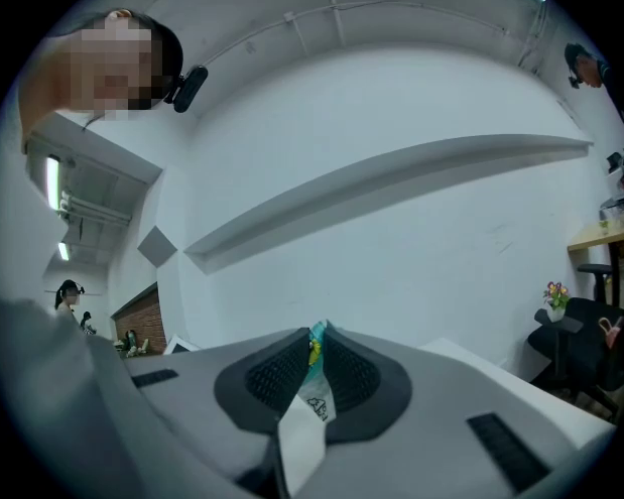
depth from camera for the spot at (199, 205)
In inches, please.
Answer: 31.6 inches from the camera.
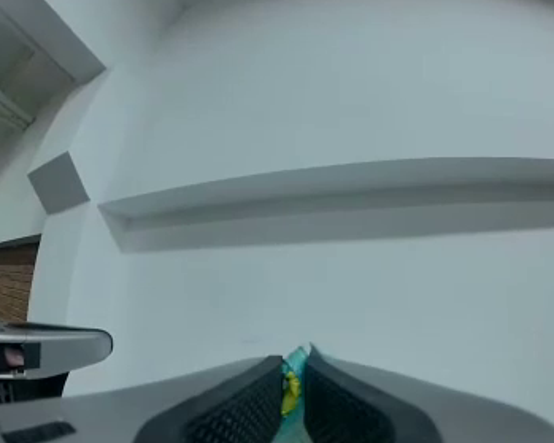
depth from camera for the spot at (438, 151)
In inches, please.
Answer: 20.7 inches from the camera.
